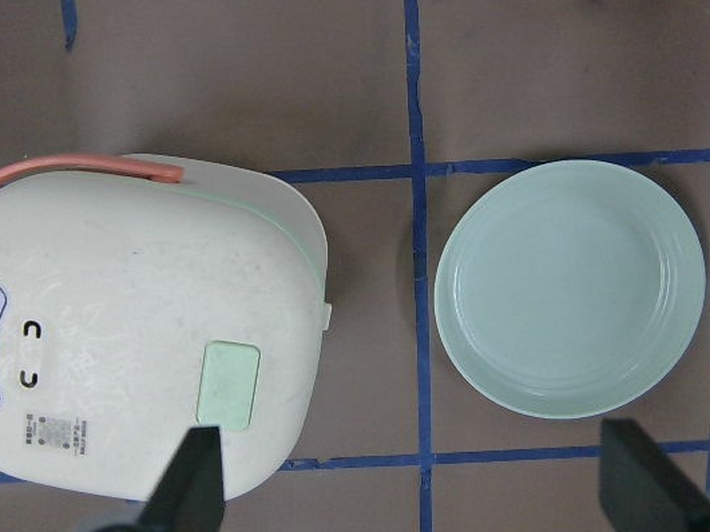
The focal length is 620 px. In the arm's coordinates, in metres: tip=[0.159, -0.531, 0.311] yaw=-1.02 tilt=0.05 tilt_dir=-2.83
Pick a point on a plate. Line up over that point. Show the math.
Plate: at (570, 281)
Spot straight below the gripper: (382, 231)
Gap right in the picture ≈ 0.142 m
Gap up in the picture ≈ -0.040 m
Picture right, in the arm's axes = (cos(yaw), sin(yaw)) = (cos(-1.02), sin(-1.02)) = (0.523, -0.852)
Picture up, in the arm's axes = (-sin(yaw), cos(yaw)) = (0.852, 0.523)
Move = gap right * picture right + gap up * picture up = 0.142 * (0.523, -0.852) + (-0.040) * (0.852, 0.523) = (0.040, -0.142) m
New position = tip + move = (0.159, -0.531) + (0.040, -0.142) = (0.199, -0.673) m
Distance to move = sqrt(0.040^2 + (-0.142)^2) = 0.148 m
Lined up to begin with (within 0.02 m)? 0.148 >= 0.02, so no
